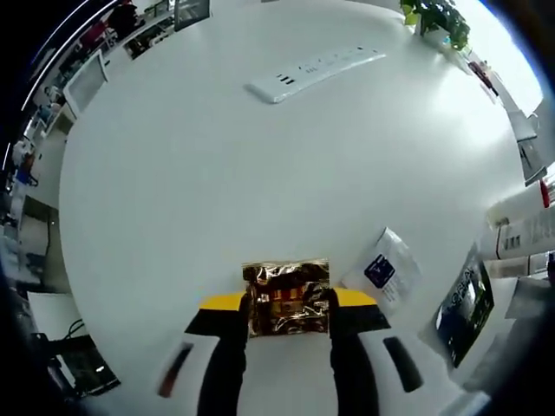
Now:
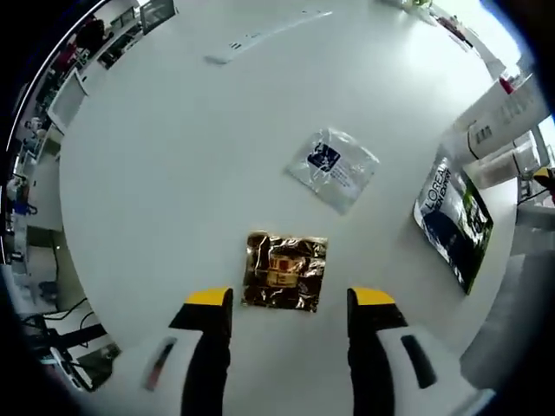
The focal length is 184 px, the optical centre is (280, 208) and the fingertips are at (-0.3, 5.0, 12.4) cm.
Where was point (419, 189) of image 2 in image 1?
[445, 294]
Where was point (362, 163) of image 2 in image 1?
[410, 277]
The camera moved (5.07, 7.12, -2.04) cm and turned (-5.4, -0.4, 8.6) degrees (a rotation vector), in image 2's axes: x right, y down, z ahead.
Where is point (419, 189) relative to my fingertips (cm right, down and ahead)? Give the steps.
Same point in image 1: (445, 294)
Lens distortion: too large to triangulate
Depth ≈ 14.0 cm
Right of the camera ≈ 13.4 cm
Down from the camera ≈ -1.8 cm
Offset = (right, down, depth) − fingertips = (13.4, -1.8, 14.0) − (-0.3, 5.0, 12.4) = (13.7, -6.8, 1.6) cm
Would the fingertips close on that exact spot? no
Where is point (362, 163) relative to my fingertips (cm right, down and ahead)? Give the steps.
Same point in image 1: (410, 277)
Lens distortion: too large to triangulate
Depth ≈ 14.8 cm
Right of the camera ≈ 7.2 cm
Down from the camera ≈ -4.0 cm
Offset = (right, down, depth) − fingertips = (7.2, -4.0, 14.8) − (-0.3, 5.0, 12.4) = (7.5, -9.0, 2.4) cm
Would the fingertips close on that exact spot? no
